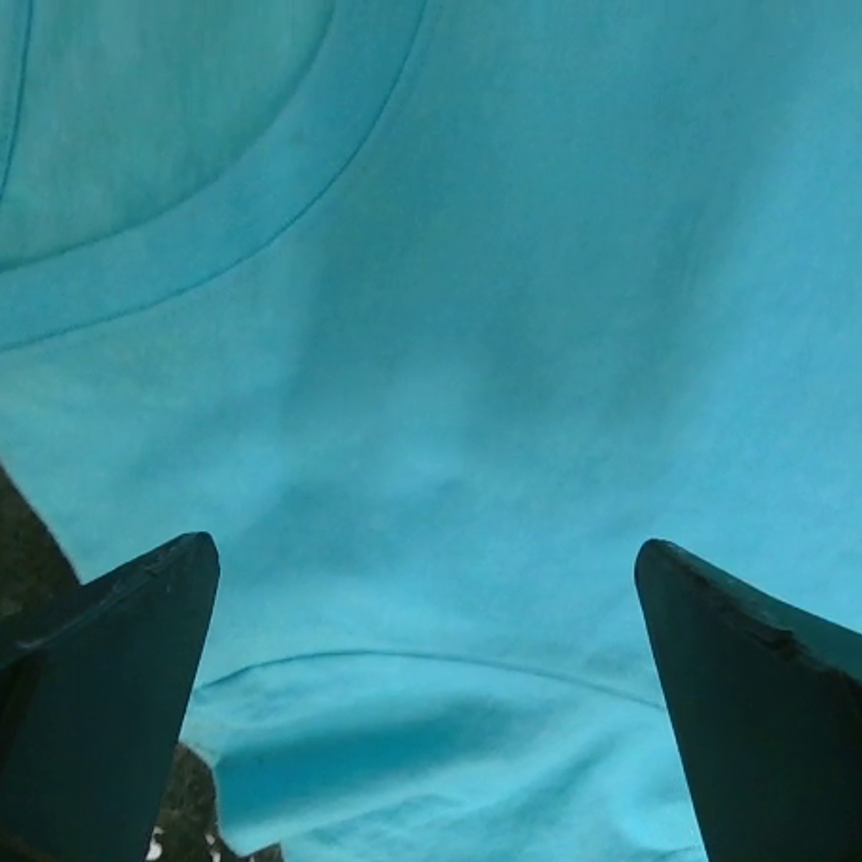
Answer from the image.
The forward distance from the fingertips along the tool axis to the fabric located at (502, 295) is 55 millimetres.
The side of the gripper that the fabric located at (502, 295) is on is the right.
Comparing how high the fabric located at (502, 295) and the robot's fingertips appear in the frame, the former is higher.
